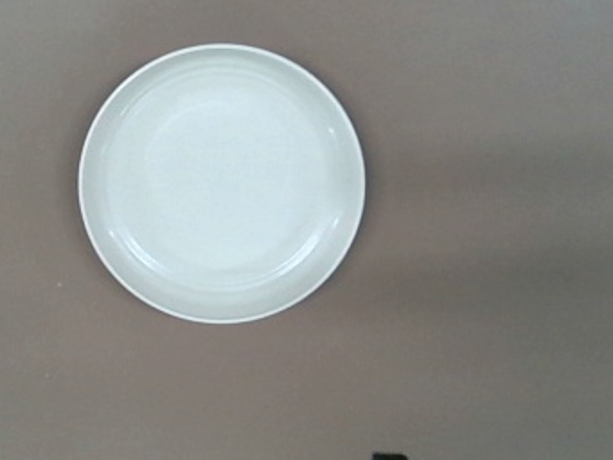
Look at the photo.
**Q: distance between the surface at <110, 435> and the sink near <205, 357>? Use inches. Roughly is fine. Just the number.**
not visible

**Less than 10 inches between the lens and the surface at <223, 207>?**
nope

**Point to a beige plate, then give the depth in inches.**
<223, 184>, 20 inches

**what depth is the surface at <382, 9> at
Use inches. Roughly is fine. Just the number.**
19

